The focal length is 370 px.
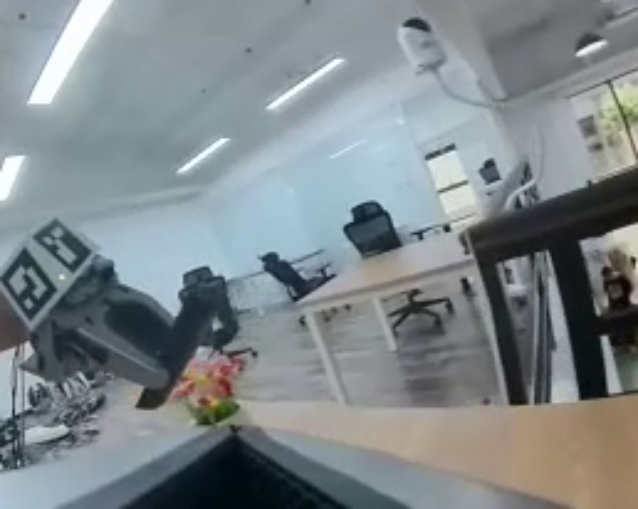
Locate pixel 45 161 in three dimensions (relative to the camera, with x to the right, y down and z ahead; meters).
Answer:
(-4.210, -1.481, 4.747)

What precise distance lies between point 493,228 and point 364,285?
1242 mm

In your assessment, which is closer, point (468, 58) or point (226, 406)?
point (226, 406)

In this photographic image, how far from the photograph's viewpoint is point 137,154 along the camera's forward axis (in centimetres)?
602.4

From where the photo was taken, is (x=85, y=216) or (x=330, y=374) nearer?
(x=330, y=374)

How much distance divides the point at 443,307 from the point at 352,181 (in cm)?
263.5

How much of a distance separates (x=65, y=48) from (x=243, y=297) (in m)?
5.12

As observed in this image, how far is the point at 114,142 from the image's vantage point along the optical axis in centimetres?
540.6

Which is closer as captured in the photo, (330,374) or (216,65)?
(330,374)

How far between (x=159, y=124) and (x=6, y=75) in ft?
9.89

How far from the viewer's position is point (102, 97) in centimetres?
400.3

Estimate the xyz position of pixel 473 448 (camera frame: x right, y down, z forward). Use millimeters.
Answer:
(231, 277, 507)

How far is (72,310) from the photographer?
288mm

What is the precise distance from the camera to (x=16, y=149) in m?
3.97

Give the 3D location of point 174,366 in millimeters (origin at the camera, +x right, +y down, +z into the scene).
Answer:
(-132, 106, 321)

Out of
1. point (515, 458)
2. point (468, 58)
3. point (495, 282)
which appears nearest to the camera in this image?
point (515, 458)

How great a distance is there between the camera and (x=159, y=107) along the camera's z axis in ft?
16.57

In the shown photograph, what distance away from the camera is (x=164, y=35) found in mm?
3479

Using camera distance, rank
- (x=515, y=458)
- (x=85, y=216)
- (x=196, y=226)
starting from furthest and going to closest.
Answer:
(x=196, y=226), (x=85, y=216), (x=515, y=458)

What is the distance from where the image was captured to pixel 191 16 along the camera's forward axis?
338.0 cm

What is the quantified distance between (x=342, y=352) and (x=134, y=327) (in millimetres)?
3062

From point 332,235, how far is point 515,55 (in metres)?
4.84

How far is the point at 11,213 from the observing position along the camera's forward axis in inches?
166.66
